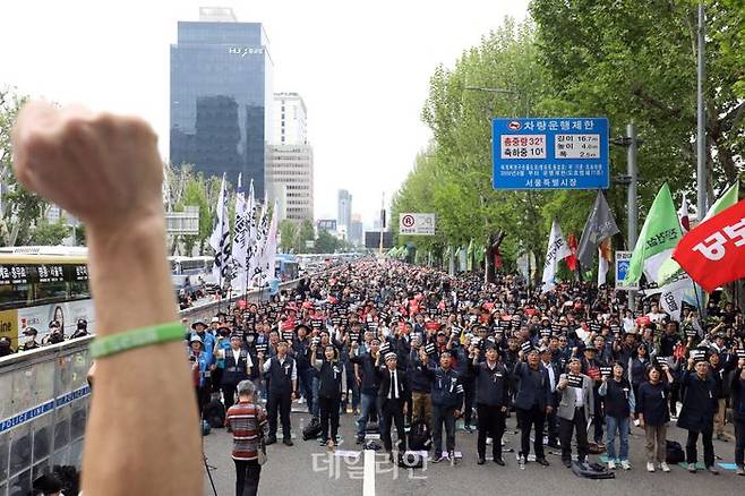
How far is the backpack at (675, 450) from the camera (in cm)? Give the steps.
Edge pixels: (674, 440), (674, 464)
Real size ≈ 33.5 cm
Size in the image = 464 − 440 = 24 px
Focal length ≈ 730 px
Distance from the camera = focal length × real size / size in the image = 730 × 33.5 / 24 = 1019.0 cm
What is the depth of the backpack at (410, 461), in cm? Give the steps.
Edge pixels: (397, 459), (424, 461)
Real size ≈ 37.3 cm
Size in the image = √((424 − 397)² + (461 − 459)²) = 27 px
Distance from the camera = focal length × real size / size in the image = 730 × 37.3 / 27 = 1008.5 cm
